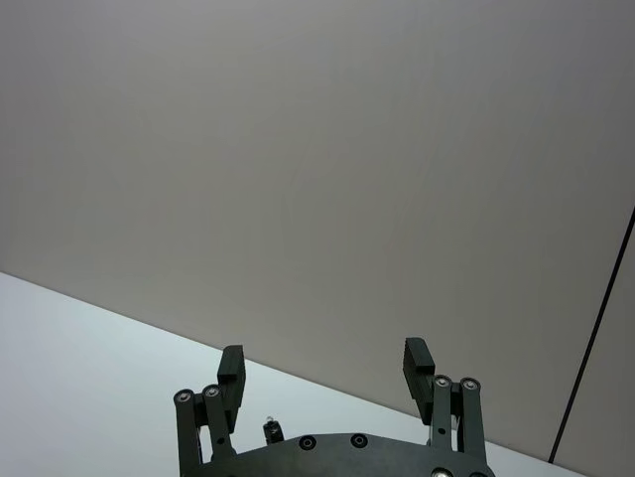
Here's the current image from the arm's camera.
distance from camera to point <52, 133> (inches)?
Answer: 24.0
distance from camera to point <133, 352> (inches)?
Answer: 21.8
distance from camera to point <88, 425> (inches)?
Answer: 16.6
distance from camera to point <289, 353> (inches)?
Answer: 21.3
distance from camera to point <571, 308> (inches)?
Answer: 15.3
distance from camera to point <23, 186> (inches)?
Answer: 26.3
